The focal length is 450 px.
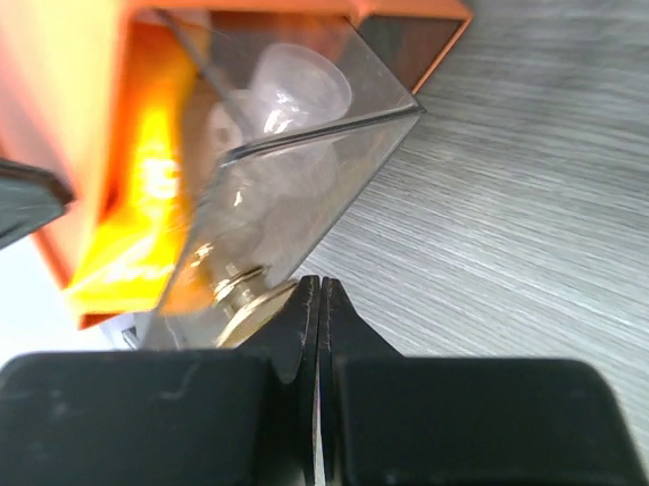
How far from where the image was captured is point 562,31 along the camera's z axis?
16.2cm

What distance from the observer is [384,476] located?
30 millimetres

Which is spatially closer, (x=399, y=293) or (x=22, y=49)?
(x=22, y=49)

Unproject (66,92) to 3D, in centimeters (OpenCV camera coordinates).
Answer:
(-7.5, -4.4, 12.7)

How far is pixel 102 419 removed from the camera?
32 mm

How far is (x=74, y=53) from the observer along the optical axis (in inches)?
4.47

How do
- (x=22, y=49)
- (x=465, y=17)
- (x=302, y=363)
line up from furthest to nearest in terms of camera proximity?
1. (x=465, y=17)
2. (x=22, y=49)
3. (x=302, y=363)

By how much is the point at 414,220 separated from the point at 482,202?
0.133 ft

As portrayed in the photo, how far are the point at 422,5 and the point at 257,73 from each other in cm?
8.1

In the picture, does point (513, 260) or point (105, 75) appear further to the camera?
point (513, 260)

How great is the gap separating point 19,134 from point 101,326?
52.5 centimetres

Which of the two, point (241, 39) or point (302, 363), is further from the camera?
point (241, 39)

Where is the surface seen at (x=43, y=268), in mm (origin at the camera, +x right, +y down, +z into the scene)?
(-342, 31, 542)

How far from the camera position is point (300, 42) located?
0.396ft

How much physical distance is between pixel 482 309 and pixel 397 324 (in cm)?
6.0

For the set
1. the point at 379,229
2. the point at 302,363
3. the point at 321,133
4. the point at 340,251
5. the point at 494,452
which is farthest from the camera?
the point at 340,251

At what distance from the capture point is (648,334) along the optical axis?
0.175 meters

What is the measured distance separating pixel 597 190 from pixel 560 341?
7.2 cm

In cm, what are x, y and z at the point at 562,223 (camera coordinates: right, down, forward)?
(10.0, -0.8, 18.5)

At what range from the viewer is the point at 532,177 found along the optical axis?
18.7cm

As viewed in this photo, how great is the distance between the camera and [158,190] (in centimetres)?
13.0

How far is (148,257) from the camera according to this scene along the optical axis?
13.6 cm

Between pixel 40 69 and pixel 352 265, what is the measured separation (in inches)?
7.50
